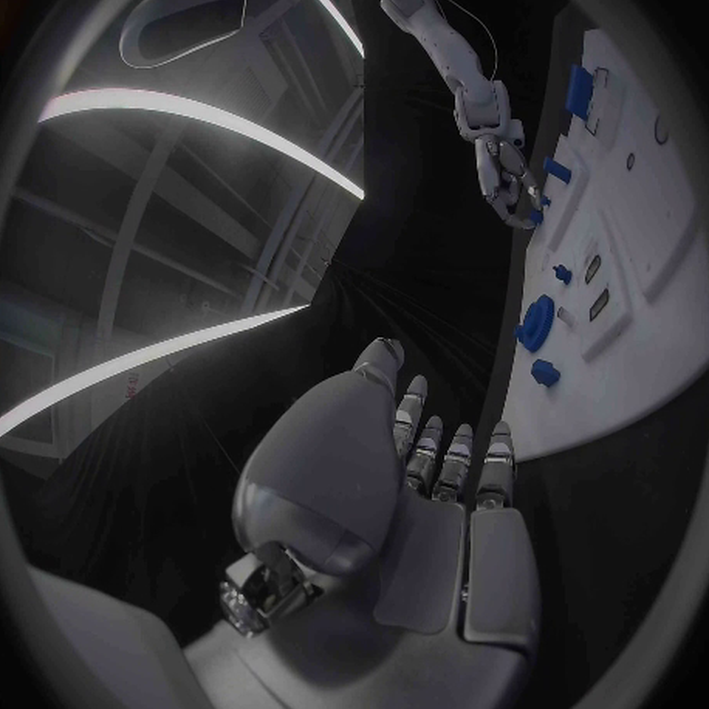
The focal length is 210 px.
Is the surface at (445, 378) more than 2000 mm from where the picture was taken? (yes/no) no
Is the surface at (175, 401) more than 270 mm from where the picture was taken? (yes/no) yes
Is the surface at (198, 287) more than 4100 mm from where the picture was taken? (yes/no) no
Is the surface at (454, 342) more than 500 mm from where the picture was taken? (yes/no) yes
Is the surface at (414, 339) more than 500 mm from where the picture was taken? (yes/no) yes
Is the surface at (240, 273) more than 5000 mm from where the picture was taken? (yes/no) no
